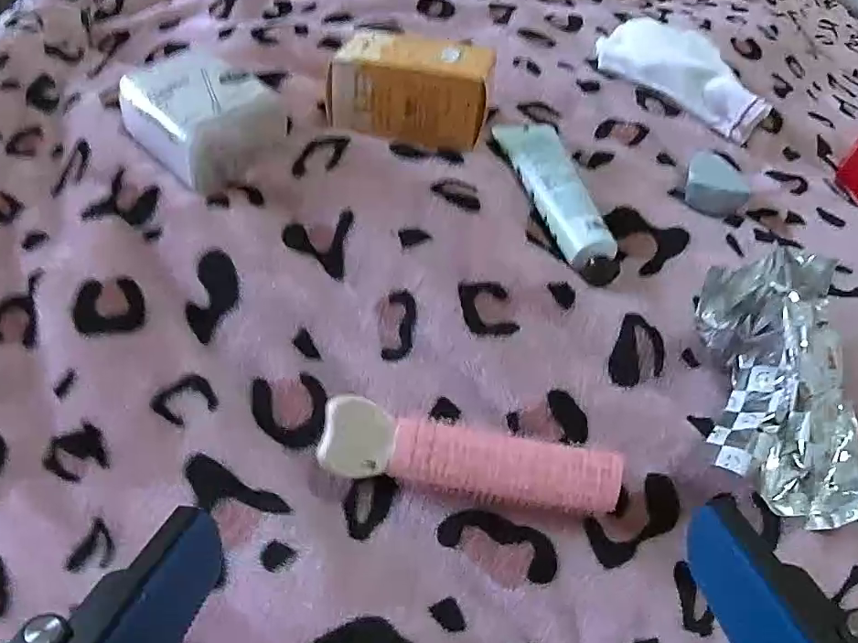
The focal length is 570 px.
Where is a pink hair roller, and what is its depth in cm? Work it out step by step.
Pixel: (513, 462)
Edge pixels: (322, 430), (620, 496)
Apparent size = sqrt((620 - 322)^2 + (496 - 430)^2) = 305 px
True size ≈ 10.6 cm
Depth = focal length * true size / apparent size = 570 * 10.6 / 305 = 19.8 cm
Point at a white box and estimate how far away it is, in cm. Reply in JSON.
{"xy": [202, 110], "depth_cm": 23.2}
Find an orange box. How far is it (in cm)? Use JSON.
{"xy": [405, 87], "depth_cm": 26.3}
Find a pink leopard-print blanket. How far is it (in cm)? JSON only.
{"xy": [107, 299], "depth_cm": 20.9}
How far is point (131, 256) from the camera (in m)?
0.225
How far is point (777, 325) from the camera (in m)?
0.204
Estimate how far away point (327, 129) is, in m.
0.283
